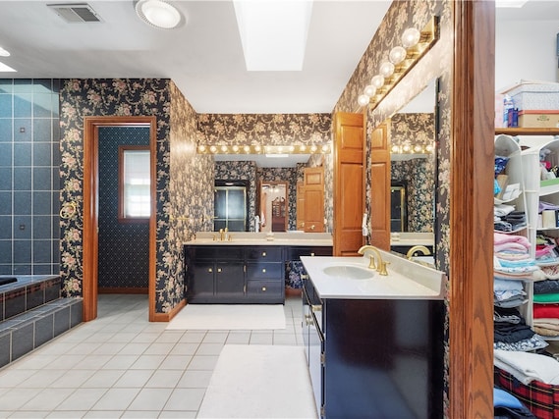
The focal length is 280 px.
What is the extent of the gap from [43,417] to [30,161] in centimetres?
259

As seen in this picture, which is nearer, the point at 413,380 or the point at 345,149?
the point at 413,380

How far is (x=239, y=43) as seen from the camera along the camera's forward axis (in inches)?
93.2

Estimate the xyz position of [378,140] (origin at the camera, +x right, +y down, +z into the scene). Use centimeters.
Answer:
(76, -53, 214)

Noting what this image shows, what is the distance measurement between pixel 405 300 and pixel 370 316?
0.18 m

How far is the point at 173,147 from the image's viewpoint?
3047 millimetres

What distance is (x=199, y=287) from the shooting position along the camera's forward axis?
3.45 meters

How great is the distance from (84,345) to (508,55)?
423 centimetres

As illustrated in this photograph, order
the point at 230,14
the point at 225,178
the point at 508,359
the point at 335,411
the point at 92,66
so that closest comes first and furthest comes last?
the point at 335,411 < the point at 508,359 < the point at 230,14 < the point at 92,66 < the point at 225,178

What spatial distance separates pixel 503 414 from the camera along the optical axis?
1371mm

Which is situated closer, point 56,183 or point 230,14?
point 230,14

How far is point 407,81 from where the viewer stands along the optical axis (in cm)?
173

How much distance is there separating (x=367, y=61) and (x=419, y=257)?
5.65ft

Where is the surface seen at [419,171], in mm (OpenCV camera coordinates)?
(833, -228, 1653)

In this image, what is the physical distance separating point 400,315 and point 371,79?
1.71m

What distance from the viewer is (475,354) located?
116 cm

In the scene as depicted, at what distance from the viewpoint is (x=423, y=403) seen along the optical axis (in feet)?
4.35

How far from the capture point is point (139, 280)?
13.0 feet

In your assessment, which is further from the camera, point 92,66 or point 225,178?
point 225,178

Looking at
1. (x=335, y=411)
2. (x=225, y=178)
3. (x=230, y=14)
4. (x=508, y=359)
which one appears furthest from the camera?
(x=225, y=178)

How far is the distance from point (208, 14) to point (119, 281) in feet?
11.9

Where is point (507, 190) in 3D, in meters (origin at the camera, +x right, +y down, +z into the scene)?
(1.55, -0.13, 1.91)

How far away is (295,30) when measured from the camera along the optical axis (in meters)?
2.60
